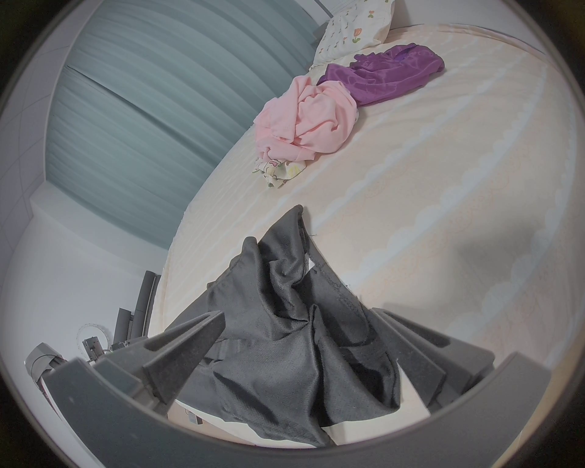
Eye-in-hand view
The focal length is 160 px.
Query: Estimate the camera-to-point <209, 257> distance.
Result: ~0.362 m
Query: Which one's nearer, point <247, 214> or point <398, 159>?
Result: Point <398, 159>
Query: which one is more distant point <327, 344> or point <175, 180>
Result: Point <175, 180>
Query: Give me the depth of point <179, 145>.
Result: ~1.199 m
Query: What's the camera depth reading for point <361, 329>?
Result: ~0.099 m
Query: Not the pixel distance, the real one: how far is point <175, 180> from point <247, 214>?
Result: ~1.735 m
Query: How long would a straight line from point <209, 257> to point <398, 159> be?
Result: ~0.412 m
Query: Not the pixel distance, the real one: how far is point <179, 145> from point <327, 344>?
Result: ~1.828 m
